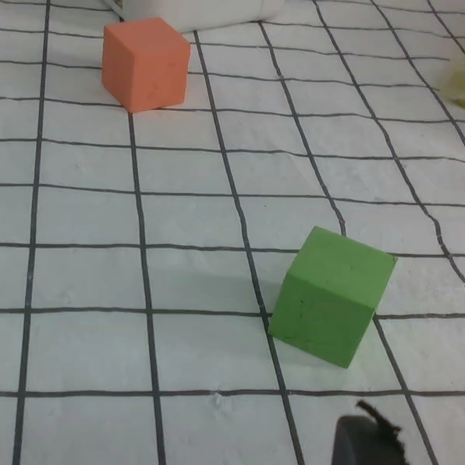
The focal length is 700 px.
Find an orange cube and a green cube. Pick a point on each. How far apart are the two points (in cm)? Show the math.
Orange cube: pixel (145, 64), depth ~ 37.0 cm
Green cube: pixel (332, 296), depth ~ 25.2 cm
Offset across the image ~ 13.9 cm
Depth offset = 37.0 - 25.2 = 11.8 cm
Straight-line distance = sqrt(offset across the image**2 + depth offset**2) = sqrt(13.9**2 + 11.8**2) = 18.2 cm
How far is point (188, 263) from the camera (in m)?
0.307
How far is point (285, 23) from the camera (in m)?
0.497
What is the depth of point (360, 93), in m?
0.437
